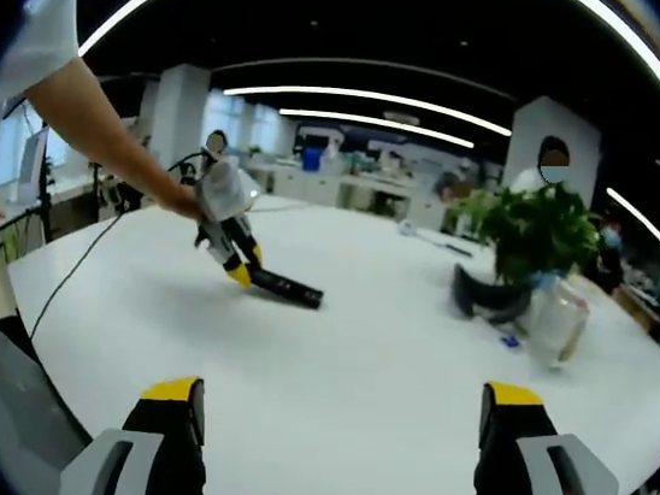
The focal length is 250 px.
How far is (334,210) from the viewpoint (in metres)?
1.119

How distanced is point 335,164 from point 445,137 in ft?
7.744

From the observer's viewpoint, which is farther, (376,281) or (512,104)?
(512,104)

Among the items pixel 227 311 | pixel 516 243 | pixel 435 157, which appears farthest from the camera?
pixel 435 157

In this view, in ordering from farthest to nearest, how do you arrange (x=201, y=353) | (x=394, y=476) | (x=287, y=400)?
1. (x=201, y=353)
2. (x=287, y=400)
3. (x=394, y=476)

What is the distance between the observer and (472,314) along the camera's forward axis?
438 millimetres

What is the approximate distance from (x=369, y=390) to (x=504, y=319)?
329mm

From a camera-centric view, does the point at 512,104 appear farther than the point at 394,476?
Yes

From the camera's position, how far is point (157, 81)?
8.321 feet

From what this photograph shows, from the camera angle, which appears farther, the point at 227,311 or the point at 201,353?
the point at 227,311

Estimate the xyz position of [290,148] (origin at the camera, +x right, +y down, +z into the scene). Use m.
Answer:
(-0.767, -1.916, 4.646)

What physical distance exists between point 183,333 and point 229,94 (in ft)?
15.864

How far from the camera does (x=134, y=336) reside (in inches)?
10.11

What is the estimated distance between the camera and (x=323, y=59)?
301.4cm

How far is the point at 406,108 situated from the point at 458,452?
4.807 meters

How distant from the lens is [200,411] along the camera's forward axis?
0.276ft

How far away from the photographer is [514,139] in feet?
8.158

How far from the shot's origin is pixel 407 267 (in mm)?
624

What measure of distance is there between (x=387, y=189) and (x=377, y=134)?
2149mm

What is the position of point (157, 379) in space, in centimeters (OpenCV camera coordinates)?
(-19.8, 14.5, 21.0)

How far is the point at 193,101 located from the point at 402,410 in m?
4.317

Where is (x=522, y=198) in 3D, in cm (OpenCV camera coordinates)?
(42.3, -11.6, 44.0)

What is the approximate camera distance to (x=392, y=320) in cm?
39.9
